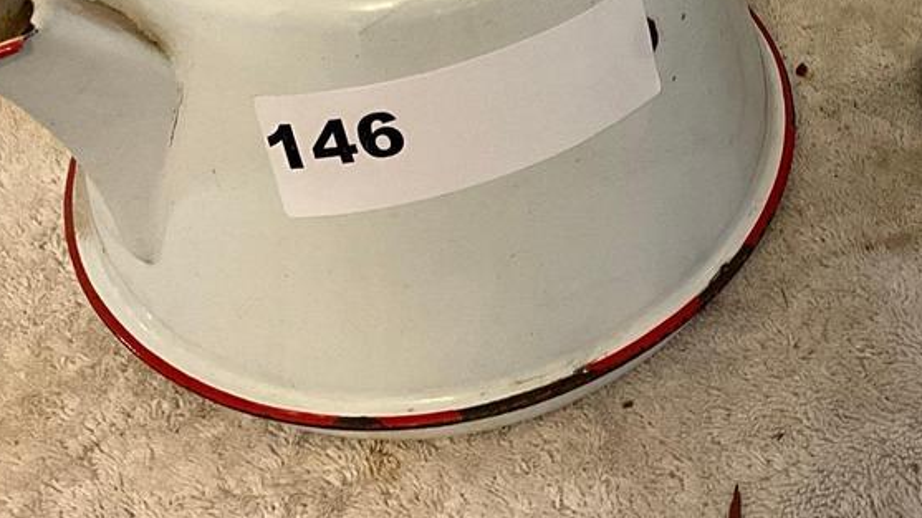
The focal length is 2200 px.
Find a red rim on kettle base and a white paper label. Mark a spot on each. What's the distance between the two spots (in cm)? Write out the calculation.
Red rim on kettle base: pixel (490, 406), depth ~ 59.7 cm
White paper label: pixel (462, 116), depth ~ 55.7 cm
Difference across the image ~ 8.2 cm
Depth difference = 59.7 - 55.7 = 4.0 cm
Distance = sqrt(difference across the image**2 + depth difference**2) = sqrt(8.2**2 + 4.0**2) = 9.1 cm
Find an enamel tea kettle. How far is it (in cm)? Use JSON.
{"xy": [389, 28], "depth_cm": 54.1}
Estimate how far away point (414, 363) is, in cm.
59.2
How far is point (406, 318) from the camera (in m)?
0.58
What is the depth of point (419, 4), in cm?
54.0
